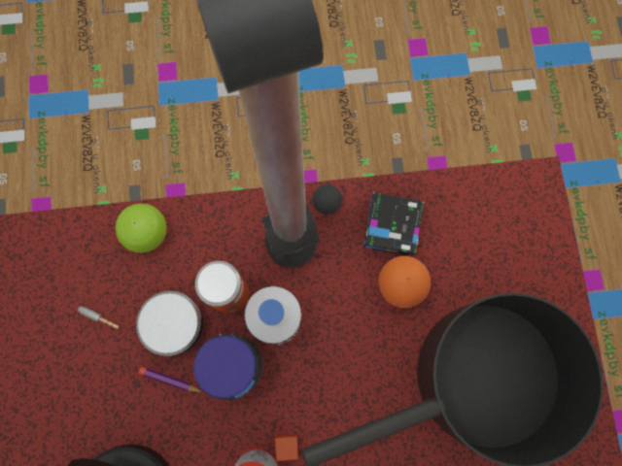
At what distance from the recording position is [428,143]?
163.8 cm

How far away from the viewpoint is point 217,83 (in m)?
1.67

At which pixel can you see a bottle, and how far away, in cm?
(273,316), 67.2 cm

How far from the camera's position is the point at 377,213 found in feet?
2.67

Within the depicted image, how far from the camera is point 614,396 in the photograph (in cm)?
150.5

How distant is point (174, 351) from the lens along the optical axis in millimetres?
764

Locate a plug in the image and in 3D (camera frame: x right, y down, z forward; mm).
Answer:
[96, 316], at (-291, 114, 795)

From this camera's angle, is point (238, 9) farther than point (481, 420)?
No

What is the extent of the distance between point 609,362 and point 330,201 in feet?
3.63

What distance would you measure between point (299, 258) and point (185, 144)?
941 millimetres

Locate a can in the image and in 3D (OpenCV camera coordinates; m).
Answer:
[169, 323], at (-0.186, 0.120, 0.771)

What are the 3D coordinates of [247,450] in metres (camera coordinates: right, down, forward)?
(-0.084, 0.288, 0.774)

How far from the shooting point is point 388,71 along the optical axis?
168.1cm

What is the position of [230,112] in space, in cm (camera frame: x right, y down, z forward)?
(-22.6, -34.1, 164.8)

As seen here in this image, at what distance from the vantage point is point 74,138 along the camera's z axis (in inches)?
63.93

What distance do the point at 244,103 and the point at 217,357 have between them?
0.38 meters

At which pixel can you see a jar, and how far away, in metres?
(227, 366), 0.691 metres

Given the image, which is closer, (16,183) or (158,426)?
(158,426)

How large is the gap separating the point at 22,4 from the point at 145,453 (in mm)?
1492

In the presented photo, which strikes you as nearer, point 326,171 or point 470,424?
point 470,424

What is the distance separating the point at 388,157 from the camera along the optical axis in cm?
162.8
